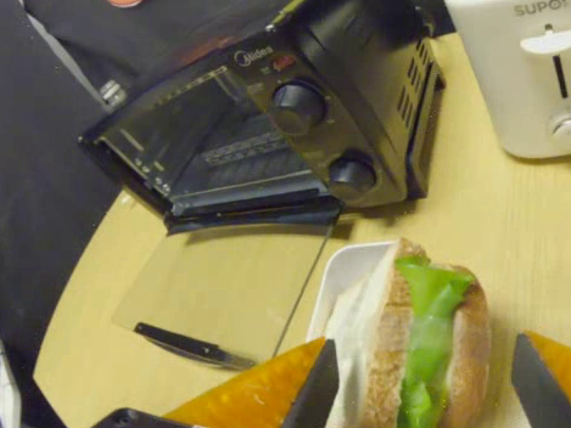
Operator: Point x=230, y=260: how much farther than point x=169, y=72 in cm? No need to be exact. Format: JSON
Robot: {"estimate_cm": 16}
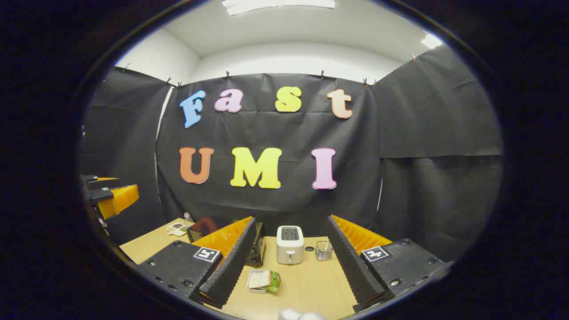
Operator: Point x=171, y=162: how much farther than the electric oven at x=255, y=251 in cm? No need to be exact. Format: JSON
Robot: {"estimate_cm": 48}
